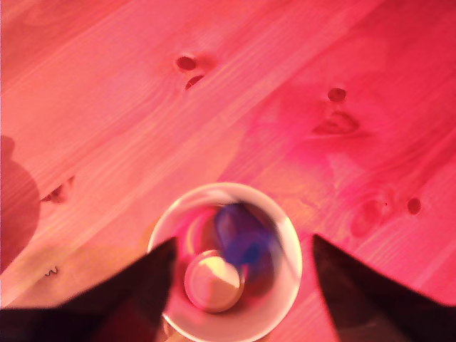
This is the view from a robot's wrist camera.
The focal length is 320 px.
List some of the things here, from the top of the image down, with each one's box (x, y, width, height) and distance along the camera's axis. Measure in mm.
- white bowl: [147, 182, 155, 160]; 173 mm
- blue plastic object: [214, 203, 62, 64]; 190 mm
- round white lid: [185, 250, 59, 63]; 196 mm

